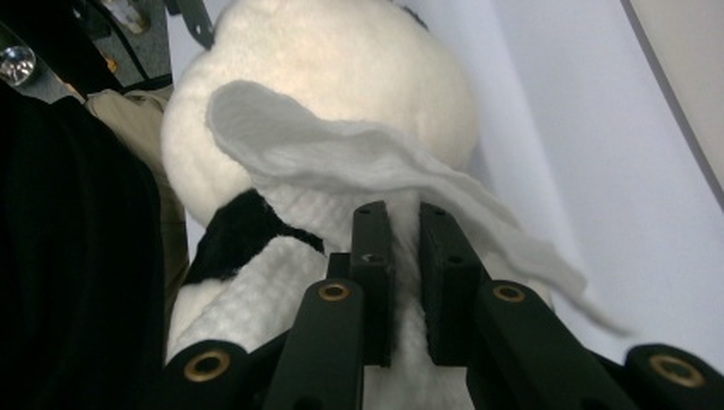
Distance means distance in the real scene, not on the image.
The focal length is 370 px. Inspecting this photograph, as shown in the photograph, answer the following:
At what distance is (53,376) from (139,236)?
11.8 cm

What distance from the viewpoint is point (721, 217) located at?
21.2 centimetres

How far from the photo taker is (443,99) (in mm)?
139

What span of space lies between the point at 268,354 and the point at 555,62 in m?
0.266

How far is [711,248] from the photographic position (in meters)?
0.208

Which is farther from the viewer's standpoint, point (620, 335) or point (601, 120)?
point (601, 120)

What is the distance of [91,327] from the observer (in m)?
0.285

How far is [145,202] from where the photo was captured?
0.348 m

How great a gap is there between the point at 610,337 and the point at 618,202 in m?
0.078

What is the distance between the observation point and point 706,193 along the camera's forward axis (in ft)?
0.711

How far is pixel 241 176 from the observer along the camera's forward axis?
0.401 feet

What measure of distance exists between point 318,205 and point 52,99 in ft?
4.503

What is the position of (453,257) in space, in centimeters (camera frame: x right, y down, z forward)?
(1.9, 1.1, 7.7)

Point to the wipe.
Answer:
(342,154)

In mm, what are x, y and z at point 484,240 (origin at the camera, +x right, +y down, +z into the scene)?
(37, 10, 111)

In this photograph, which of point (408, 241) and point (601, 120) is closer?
point (408, 241)

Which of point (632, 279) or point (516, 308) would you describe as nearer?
point (516, 308)

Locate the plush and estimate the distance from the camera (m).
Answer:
(342, 52), 0.144 m

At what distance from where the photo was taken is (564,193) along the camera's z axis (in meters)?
0.224
